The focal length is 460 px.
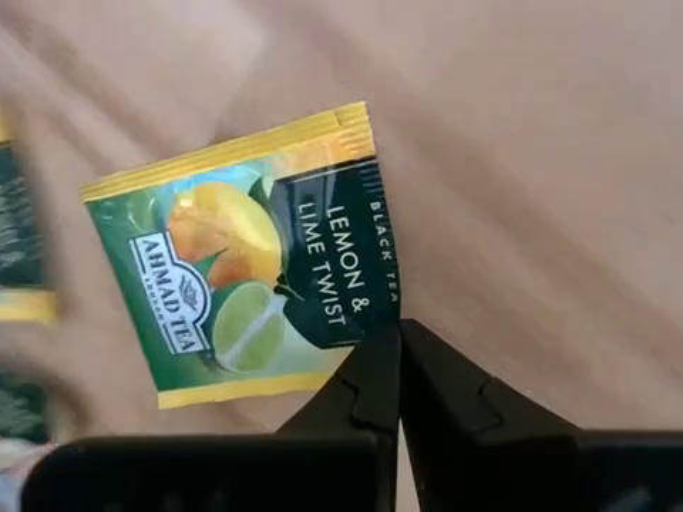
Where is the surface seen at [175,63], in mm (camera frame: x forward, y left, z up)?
(112, 40, 46)

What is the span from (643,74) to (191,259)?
0.110 m

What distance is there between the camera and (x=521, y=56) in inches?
3.47

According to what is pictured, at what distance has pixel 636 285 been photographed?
0.092 m

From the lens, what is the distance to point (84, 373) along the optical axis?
0.501 ft

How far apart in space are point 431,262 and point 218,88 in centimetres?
6.4

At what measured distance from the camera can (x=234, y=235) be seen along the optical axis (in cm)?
12.0

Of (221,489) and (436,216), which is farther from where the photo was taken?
(436,216)

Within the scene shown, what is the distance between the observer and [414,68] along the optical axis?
0.312 ft

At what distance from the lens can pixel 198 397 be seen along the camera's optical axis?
0.453 feet

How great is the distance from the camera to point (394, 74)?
0.097 meters

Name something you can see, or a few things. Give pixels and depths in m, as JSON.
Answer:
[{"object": "green-yellow lemon-and-lime sachet", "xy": [245, 256], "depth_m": 0.120}]

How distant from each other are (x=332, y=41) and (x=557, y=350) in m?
0.083

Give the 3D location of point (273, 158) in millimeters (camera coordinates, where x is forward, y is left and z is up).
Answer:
(111, 16, 23)

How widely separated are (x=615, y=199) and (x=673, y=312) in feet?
0.087

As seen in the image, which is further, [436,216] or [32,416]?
[32,416]

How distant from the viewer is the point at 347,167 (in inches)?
4.16

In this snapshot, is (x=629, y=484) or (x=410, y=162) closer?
(x=629, y=484)
